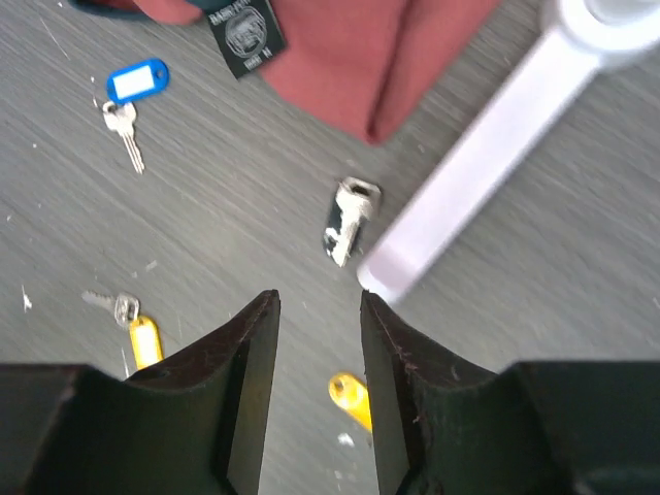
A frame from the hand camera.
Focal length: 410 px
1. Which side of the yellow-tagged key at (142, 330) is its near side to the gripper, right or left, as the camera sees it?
right
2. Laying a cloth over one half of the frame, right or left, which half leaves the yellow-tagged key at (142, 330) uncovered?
right
